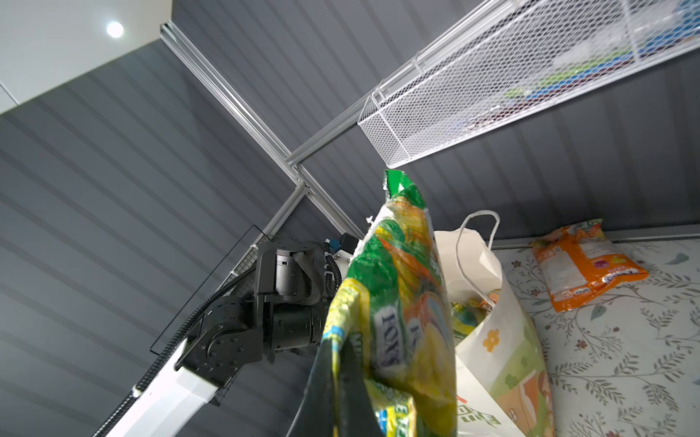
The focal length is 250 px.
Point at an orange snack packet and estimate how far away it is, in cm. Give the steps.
Position in the image: (584, 266)
Opposite edges: (572, 224), (602, 293)
Size in pixels = √((602 − 572)² + (293 − 224)²) = 75 px
Physical size ≈ 13.2 cm
Distance = focal length × physical size / size in pixels = 250 × 13.2 / 75 = 44.0 cm
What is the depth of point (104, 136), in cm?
58.2
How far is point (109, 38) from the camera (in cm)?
58.0
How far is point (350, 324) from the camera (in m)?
0.087
